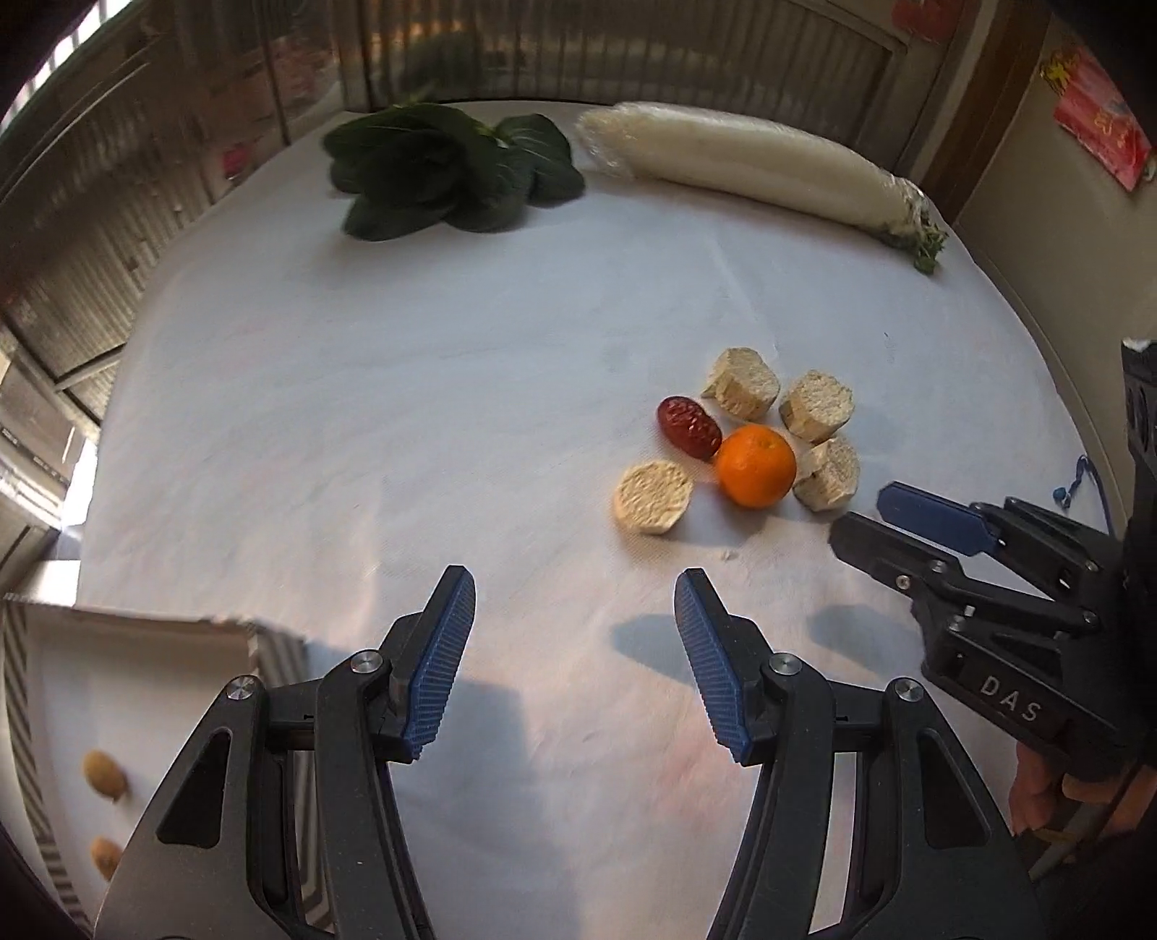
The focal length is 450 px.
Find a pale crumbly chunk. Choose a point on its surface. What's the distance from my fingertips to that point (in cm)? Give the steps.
Where the fingertips would meet: at (572, 588), depth ≈ 13.1 cm
Pale crumbly chunk: at (652, 494), depth ≈ 15.4 cm
Forward = object depth - fingertip depth = 15.4 - 13.1 = 2.3 cm
Right of the fingertips ≈ 2.8 cm
Down from the fingertips ≈ -2.7 cm
Total distance = √(forward² + right² + down²) = √(2.3² + 2.8² + (-2.7)²) = 4.5 cm
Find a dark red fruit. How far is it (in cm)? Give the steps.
Pixel: (685, 422)
Edge pixels: (675, 446), (702, 407)
Size in pixels = √((702 - 675)² + (446 - 407)²) = 47 px
Real size ≈ 1.9 cm
Distance from the camera = focal length × real size / size in pixels = 450 × 1.9 / 47 = 18.2 cm
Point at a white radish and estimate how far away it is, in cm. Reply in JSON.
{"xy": [753, 157], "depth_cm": 24.1}
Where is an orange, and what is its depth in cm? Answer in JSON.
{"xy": [753, 458], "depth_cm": 15.3}
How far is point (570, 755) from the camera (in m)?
0.126
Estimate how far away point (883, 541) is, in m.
0.126
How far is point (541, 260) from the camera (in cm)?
22.5
